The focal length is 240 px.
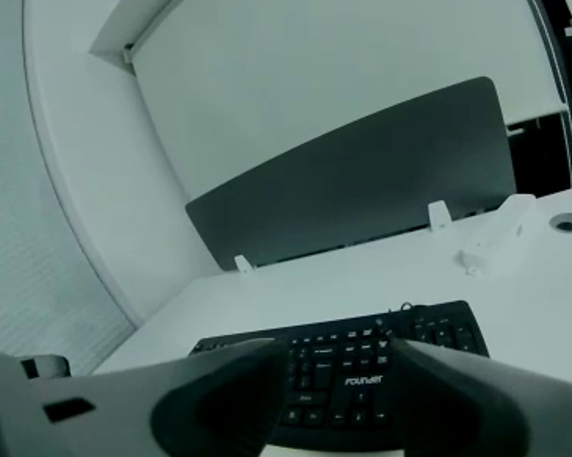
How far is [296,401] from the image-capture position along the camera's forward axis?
0.694 feet

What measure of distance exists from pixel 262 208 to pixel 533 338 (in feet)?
1.799

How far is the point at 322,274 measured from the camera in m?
0.479

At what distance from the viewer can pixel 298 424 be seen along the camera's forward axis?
187 mm

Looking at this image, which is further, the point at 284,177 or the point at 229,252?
the point at 229,252

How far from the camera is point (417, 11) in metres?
0.386

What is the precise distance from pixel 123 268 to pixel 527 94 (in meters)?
1.267

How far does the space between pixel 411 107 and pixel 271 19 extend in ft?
1.656

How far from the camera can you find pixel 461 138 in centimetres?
32.0

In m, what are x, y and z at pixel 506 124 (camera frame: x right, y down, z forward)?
(0.518, -0.259, 0.386)

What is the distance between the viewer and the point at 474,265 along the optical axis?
0.257 m

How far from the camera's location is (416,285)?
305 mm

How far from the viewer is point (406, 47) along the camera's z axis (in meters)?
0.435

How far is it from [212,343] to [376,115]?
481 mm

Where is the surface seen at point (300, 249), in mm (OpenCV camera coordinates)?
(34, 52, 587)

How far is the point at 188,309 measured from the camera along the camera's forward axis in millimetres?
661

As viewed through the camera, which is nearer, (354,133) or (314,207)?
(354,133)

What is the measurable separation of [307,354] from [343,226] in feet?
0.989

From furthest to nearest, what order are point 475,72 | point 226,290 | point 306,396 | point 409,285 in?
point 226,290 > point 475,72 > point 409,285 > point 306,396

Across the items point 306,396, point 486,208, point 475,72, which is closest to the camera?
point 306,396

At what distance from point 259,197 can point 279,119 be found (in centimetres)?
26.1

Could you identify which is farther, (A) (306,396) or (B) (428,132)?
(B) (428,132)

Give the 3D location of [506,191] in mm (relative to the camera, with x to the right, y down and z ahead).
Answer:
(400, -69, 315)
